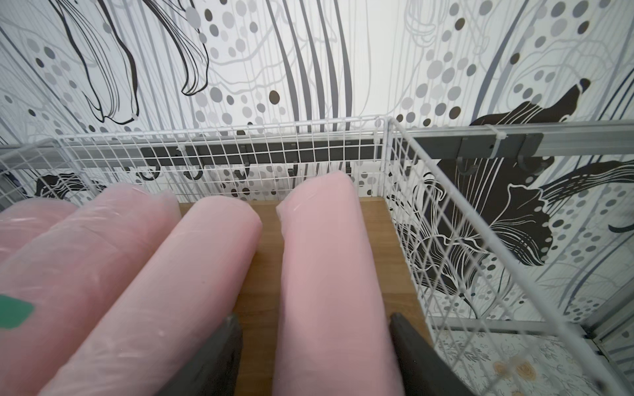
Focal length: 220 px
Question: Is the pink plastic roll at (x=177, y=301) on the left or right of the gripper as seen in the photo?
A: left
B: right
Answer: A: left

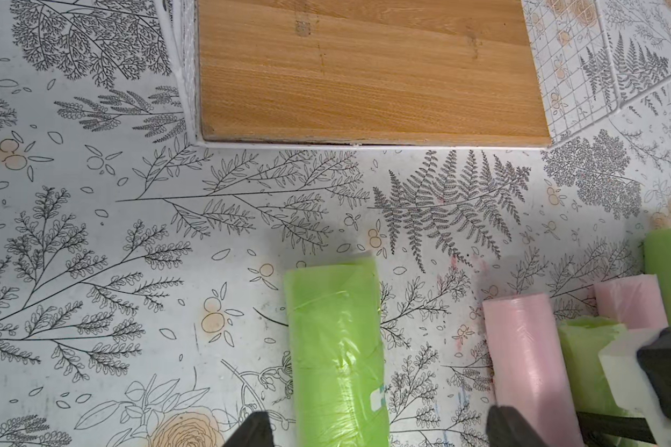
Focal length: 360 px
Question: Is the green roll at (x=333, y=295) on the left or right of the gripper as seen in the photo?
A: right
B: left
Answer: B: left

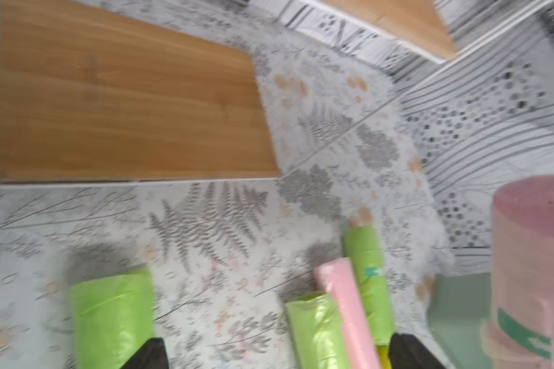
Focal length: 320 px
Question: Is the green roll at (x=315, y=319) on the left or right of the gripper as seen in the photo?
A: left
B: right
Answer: B: right

